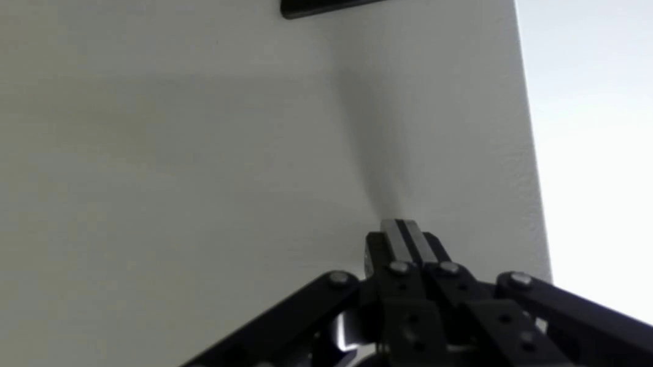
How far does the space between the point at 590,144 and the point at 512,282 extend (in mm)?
518

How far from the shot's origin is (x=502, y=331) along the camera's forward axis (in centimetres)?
9.2

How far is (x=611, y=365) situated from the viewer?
0.326 feet

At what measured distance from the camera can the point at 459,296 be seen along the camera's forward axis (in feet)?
0.37

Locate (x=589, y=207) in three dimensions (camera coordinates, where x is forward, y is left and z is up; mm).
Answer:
(512, -316, -29)

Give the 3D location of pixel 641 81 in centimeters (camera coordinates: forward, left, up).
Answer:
(59.9, -43.7, 14.1)

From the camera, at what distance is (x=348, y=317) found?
11.2 centimetres

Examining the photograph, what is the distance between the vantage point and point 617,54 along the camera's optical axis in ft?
2.00

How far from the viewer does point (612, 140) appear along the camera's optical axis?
553 mm

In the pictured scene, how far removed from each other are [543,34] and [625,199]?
247 millimetres

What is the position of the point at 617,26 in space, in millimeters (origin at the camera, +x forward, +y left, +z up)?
(628, -422, 227)

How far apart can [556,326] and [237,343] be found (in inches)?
3.15

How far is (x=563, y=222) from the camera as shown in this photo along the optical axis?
0.50 m

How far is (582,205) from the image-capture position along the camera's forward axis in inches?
20.14

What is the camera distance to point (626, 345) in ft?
0.32

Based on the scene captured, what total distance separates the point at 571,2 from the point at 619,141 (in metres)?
0.22

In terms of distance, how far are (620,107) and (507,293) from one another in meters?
0.59

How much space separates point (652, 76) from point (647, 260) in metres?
0.27
